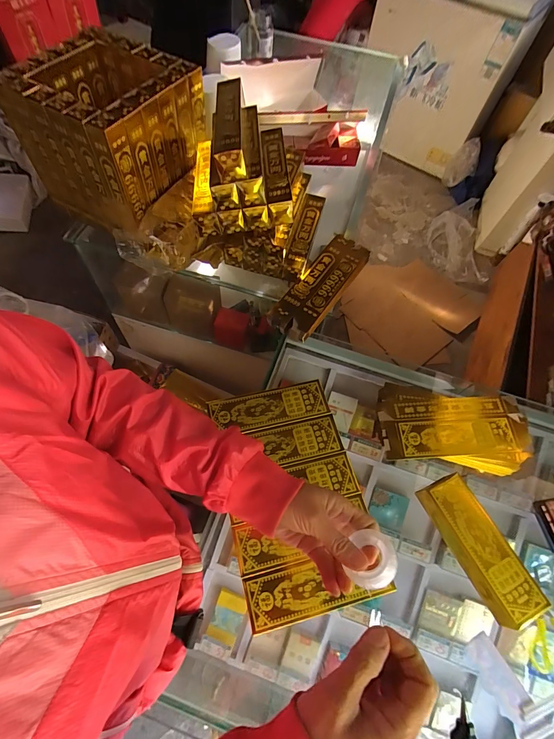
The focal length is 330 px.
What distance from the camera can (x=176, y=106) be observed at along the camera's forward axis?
622 millimetres

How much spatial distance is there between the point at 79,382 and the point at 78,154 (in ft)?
1.578

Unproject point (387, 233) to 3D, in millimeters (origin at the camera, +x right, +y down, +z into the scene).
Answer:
(677, -823, 2135)

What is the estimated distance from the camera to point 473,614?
0.551 meters

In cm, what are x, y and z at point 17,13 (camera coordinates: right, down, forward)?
(-119.6, -161.0, 157.3)

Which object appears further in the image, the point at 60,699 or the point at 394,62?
the point at 394,62

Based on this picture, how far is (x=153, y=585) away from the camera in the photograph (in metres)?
0.243

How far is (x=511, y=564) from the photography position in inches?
17.55

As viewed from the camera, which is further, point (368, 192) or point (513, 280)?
point (368, 192)

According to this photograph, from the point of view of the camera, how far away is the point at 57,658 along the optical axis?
160 mm

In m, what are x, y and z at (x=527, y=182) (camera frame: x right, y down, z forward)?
(1.216, -0.896, 1.745)

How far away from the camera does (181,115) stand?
2.131 ft

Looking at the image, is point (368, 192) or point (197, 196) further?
point (368, 192)

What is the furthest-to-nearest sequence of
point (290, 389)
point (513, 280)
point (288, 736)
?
point (513, 280)
point (290, 389)
point (288, 736)

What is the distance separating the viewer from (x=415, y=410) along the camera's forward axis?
552mm

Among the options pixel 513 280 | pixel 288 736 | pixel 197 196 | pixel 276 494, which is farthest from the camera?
pixel 513 280

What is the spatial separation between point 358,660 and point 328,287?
59.1 centimetres

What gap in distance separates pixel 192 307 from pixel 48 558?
1141 mm

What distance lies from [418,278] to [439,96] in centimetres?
104.0

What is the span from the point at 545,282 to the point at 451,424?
4.230 ft

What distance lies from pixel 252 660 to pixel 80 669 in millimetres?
500

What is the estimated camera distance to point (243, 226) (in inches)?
23.61

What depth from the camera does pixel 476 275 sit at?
6.318 feet
